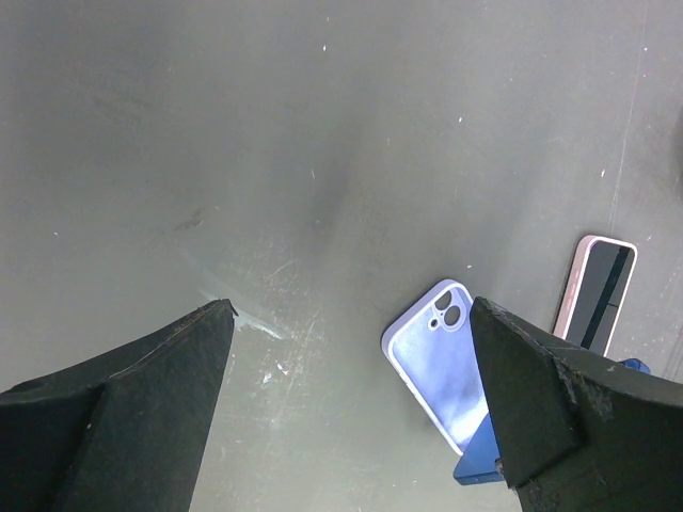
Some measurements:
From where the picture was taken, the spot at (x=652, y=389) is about 70 millimeters away.
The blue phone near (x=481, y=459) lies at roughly 293 millimeters from the camera.
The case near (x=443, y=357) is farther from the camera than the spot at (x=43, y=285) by 128 millimeters.
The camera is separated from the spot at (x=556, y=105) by 316 millimeters.
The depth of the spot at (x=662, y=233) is 425 millimeters.
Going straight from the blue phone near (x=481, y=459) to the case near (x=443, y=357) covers 74 millimeters.
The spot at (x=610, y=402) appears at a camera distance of 68 millimeters.
